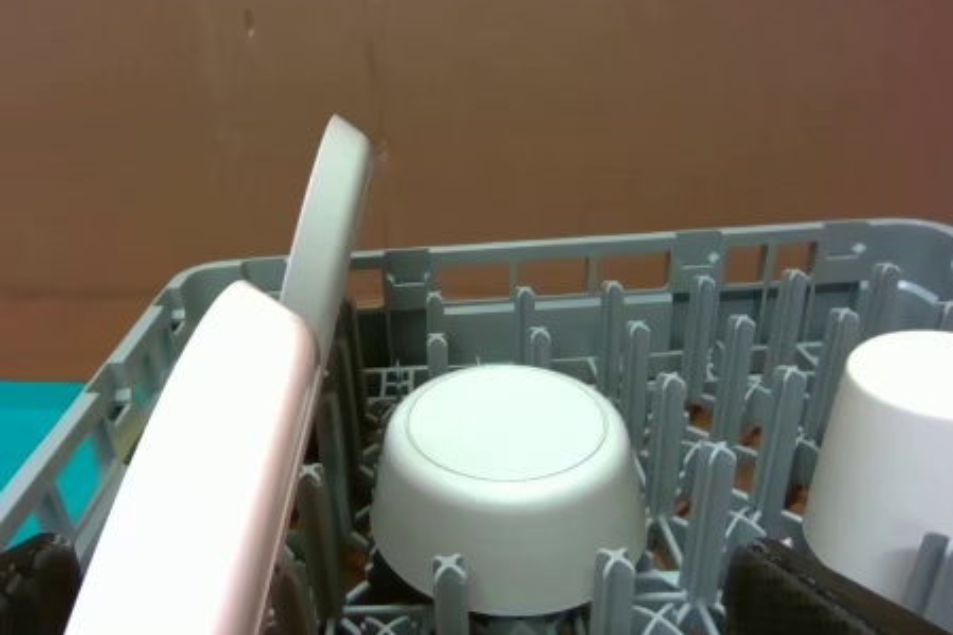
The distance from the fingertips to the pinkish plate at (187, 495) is 0.036 m.
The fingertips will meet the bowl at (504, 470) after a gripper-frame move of 0.037 m to the right, 0.083 m down and 0.135 m forward.
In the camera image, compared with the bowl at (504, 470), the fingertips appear lower.
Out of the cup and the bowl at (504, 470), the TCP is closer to the bowl.
